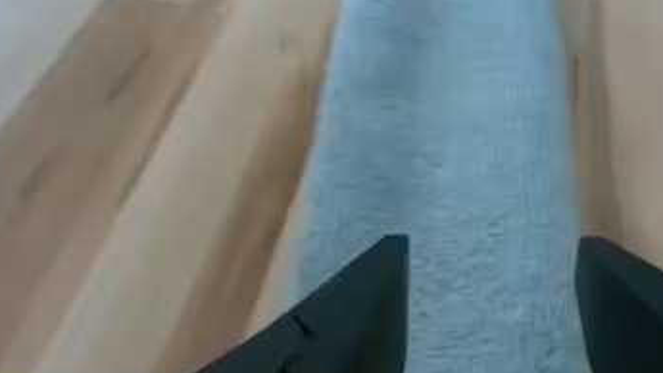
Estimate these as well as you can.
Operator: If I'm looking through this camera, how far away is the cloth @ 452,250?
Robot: 17.1 cm
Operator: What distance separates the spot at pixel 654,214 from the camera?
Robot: 18.2 cm
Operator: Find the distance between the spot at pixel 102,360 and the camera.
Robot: 15.8 cm
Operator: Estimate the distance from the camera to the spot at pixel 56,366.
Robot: 15.7 cm
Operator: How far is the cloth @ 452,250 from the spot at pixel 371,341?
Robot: 10.2 cm
